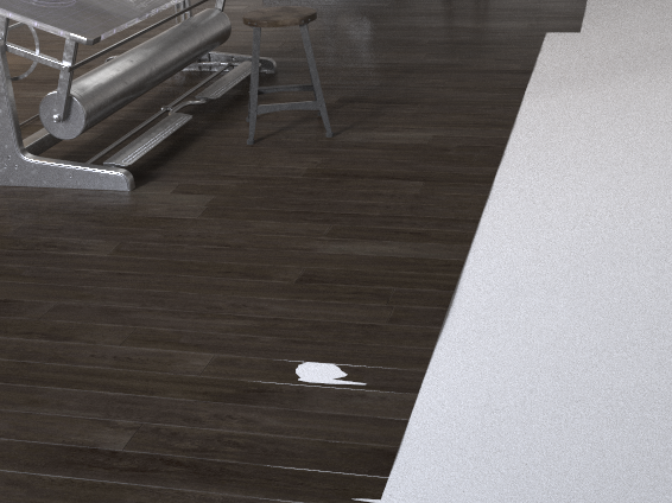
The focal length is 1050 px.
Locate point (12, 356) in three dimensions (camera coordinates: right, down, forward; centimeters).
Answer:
(-86, 28, 292)

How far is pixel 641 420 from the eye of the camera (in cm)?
244

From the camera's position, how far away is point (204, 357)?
2.85m

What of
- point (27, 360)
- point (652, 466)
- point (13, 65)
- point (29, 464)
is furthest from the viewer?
point (13, 65)

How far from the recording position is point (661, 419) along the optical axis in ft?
8.01

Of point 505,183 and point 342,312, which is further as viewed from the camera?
point 505,183

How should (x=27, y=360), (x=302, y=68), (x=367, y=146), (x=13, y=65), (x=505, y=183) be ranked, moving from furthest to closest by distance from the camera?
(x=13, y=65)
(x=302, y=68)
(x=367, y=146)
(x=505, y=183)
(x=27, y=360)

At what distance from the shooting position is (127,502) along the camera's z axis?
232cm

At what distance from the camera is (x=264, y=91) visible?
15.4ft

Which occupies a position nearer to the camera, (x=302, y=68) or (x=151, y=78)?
(x=151, y=78)

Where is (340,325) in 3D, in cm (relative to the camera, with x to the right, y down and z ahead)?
(1, 20, 295)

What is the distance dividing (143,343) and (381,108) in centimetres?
222

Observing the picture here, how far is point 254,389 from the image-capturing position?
2.69 m

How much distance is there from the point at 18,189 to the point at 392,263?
1651mm

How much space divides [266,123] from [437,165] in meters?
0.98

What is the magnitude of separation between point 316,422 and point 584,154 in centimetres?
202

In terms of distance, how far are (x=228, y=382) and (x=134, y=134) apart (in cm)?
222

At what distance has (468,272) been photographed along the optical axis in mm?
3206

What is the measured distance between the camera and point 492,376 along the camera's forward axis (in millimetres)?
2661

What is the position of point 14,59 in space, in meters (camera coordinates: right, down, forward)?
(-1.87, -1.12, 6.15)

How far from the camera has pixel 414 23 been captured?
21.3ft

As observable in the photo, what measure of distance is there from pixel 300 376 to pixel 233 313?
0.41 metres

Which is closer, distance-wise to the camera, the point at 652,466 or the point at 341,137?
the point at 652,466
